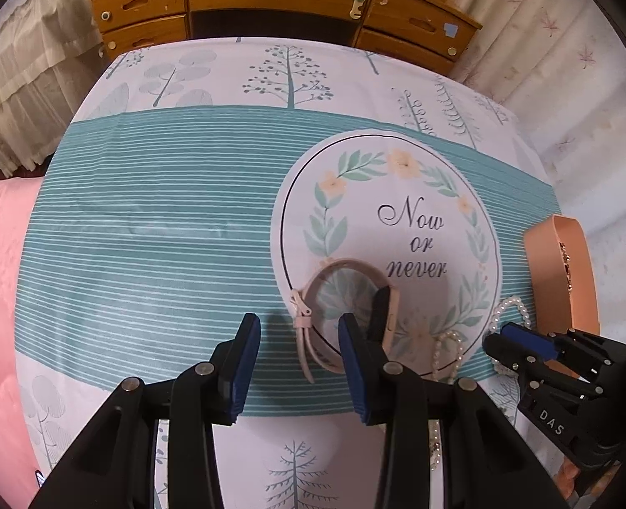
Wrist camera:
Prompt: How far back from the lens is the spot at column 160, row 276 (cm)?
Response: Approximately 13.8 centimetres

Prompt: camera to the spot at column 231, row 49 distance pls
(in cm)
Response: Approximately 21.1 centimetres

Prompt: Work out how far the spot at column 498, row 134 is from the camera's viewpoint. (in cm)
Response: Approximately 26.2 centimetres

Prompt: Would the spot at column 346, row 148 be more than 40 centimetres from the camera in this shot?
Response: No

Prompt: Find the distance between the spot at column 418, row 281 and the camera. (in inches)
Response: Approximately 6.7 inches

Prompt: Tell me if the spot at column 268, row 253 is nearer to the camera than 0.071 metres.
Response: No

